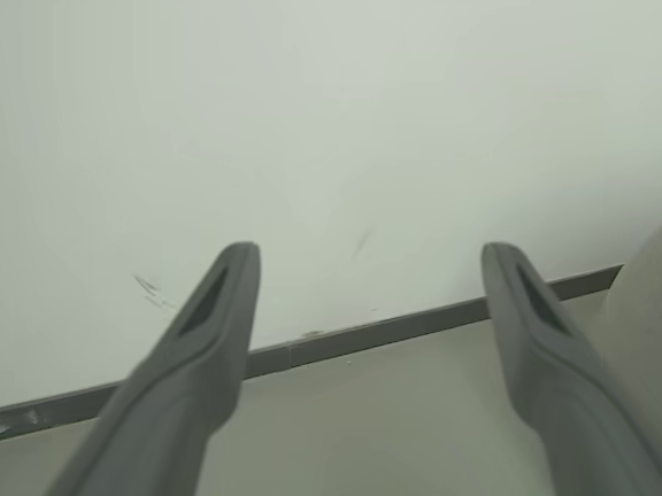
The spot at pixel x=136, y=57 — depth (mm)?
Looks like 576 mm.
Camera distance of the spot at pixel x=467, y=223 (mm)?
Approximately 829 mm.
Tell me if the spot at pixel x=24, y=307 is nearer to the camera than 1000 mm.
Yes
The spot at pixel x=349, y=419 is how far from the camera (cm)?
Close to 79.2 cm.
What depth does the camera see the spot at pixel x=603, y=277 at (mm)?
About 998 mm from the camera.
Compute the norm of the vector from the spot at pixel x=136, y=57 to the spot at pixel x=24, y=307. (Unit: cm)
roughly 32.6 cm
